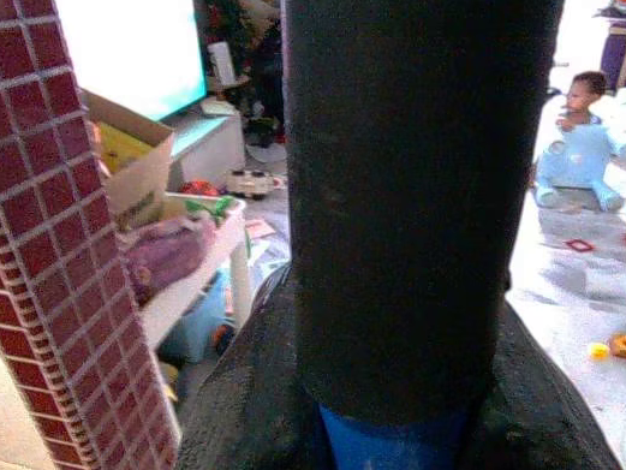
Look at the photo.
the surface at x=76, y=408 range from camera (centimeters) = 61.9
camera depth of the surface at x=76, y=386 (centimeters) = 61.4
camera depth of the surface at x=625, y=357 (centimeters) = 121.3
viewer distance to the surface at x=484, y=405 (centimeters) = 6.0
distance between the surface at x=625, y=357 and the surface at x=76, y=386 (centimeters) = 124.3
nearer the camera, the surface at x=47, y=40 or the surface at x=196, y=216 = surface at x=47, y=40
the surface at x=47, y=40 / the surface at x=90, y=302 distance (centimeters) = 30.3
